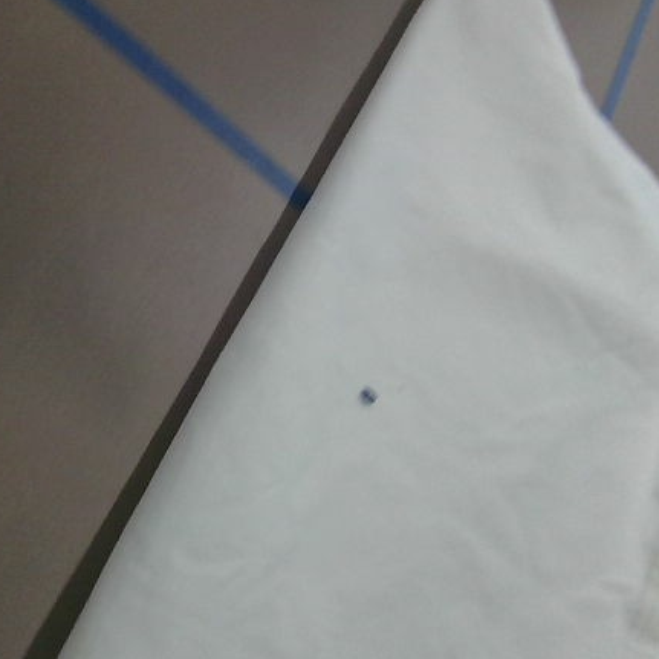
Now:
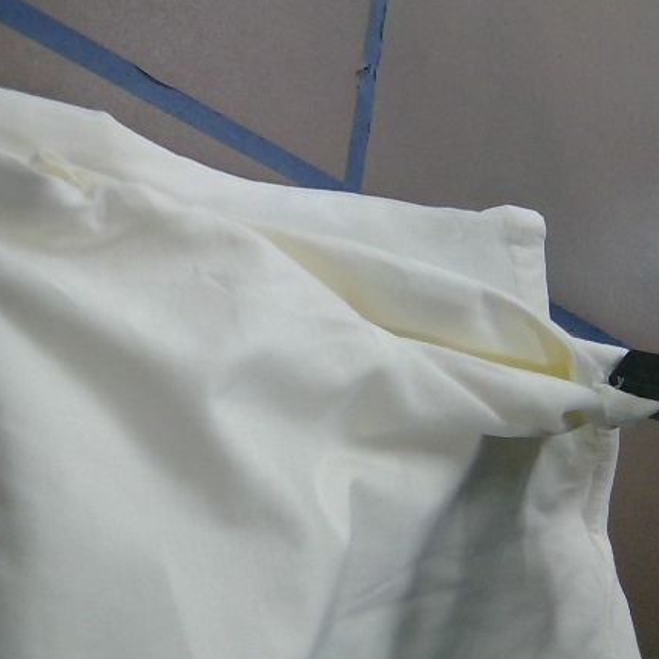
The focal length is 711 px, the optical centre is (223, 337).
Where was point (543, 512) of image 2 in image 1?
out of view
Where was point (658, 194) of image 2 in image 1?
out of view
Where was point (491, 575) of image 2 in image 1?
out of view
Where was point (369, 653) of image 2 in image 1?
out of view
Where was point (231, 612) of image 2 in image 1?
out of view
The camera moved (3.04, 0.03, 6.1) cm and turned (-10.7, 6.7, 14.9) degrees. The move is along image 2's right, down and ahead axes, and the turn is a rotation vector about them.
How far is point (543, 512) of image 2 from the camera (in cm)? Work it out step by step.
Same point in image 1: out of view, so can't triangulate
Depth by eye ≈ 28.9 cm
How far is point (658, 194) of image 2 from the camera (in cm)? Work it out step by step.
Same point in image 1: out of view, so can't triangulate
Depth by eye ≈ 46.4 cm
